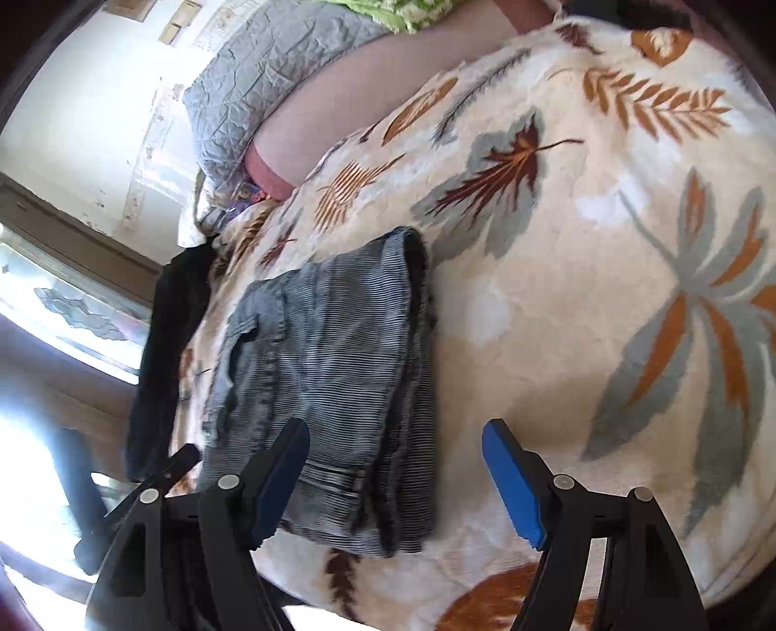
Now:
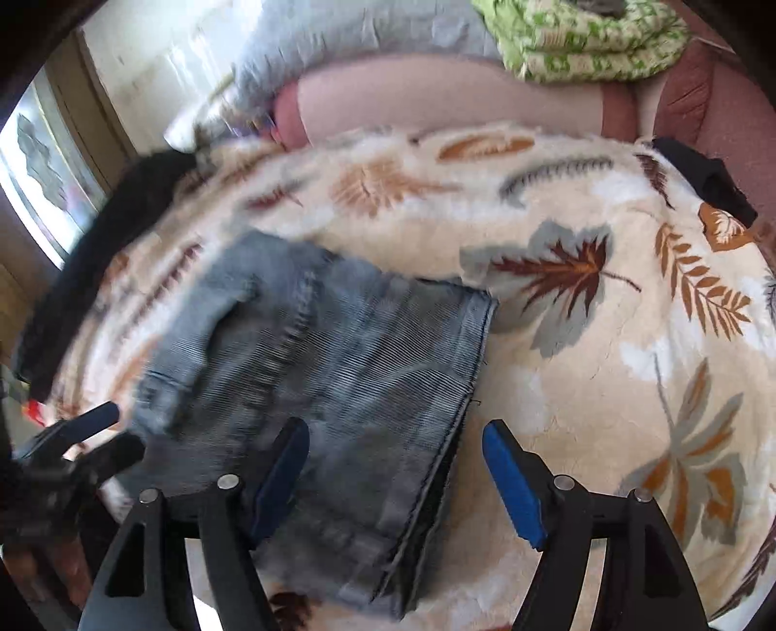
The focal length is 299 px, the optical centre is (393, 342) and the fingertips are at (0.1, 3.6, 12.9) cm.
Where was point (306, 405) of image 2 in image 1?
[295, 386]
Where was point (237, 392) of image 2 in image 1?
[254, 396]
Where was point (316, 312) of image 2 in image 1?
[288, 315]
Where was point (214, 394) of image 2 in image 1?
[241, 404]
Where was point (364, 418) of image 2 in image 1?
[329, 377]
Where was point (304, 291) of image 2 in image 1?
[278, 306]
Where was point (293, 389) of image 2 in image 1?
[286, 378]
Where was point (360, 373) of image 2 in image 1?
[319, 343]
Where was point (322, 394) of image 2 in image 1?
[301, 372]
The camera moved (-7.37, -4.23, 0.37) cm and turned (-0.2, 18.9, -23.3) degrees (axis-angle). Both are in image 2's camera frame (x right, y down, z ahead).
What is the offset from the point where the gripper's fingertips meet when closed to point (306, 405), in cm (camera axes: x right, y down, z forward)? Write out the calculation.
Match in image 1: (295, 386)
Lens distortion: small
With the camera's turn undone = (295, 386) rotated by (0.2, -18.9, 23.3) degrees = (158, 320)
Shift in x = 158 - 306 = -148 px
Pixels from centre = 158 - 393 = -235 px
Depth = (focal length × move right - pixels from centre × move ahead) / shift = (299 × (-7.37) - (-235) × 0.37) / (-148) = (-2203.63 - (-86.95)) / (-148) = -2116.68 / (-148) = 14.3 cm
Right of the camera ≈ -4.3 cm
Down from the camera ≈ 3.2 cm
From the fingertips = (right, down, depth) - fingertips = (-4.3, 3.2, 14.3) - (0.1, 3.6, 12.9) = (-4.4, -0.4, 1.4) cm
Is that point where the fingertips would close? maybe
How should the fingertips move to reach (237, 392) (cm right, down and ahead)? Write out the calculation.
Match in image 1: (254, 396)
Lens distortion: significant, but it mostly cancels in the depth
With the camera's turn undone = (254, 396) rotated by (0.2, -18.9, 23.3) degrees = (95, 310)
Shift in x = 95 - 237 = -142 px
Pixels from centre = 95 - 393 = -298 px
Depth = (focal length × move right - pixels from centre × move ahead) / shift = (299 × (-7.37) - (-298) × 0.37) / (-142) = (-2203.63 - (-110.26)) / (-142) = -2093.37 / (-142) = 14.7 cm
Right of the camera ≈ -8.6 cm
Down from the camera ≈ 2.8 cm
From the fingertips = (right, down, depth) - fingertips = (-8.6, 2.8, 14.7) - (0.1, 3.6, 12.9) = (-8.7, -0.8, 1.8) cm
Is that point where the fingertips would close? no
